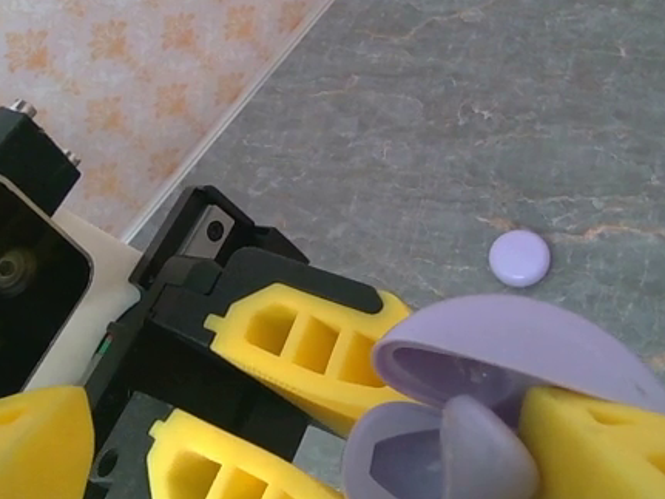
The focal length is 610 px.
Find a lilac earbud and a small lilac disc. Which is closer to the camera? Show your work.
Lilac earbud: at (489, 468), depth ≈ 8.8 cm
Small lilac disc: at (520, 252), depth ≈ 50.4 cm
Depths: 8.8 < 50.4
Closer to the camera: lilac earbud
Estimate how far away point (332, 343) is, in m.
0.131
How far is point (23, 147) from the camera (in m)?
0.125
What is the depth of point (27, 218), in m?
0.114
